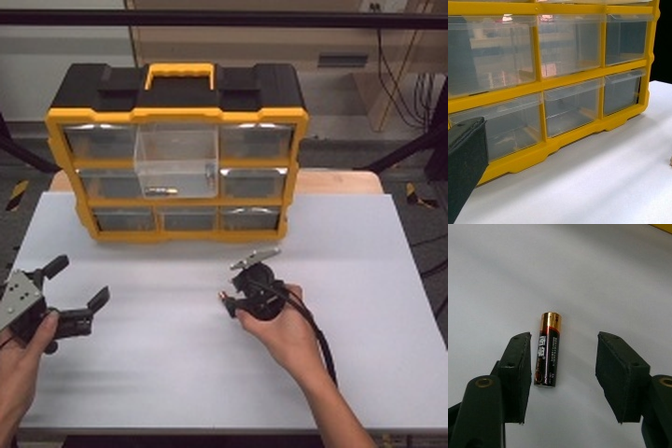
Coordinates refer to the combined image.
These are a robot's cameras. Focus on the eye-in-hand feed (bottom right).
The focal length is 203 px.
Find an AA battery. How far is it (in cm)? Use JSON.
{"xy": [548, 350], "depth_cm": 13.1}
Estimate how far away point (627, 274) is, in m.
0.158
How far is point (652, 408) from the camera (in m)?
0.066
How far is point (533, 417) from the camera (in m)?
0.129
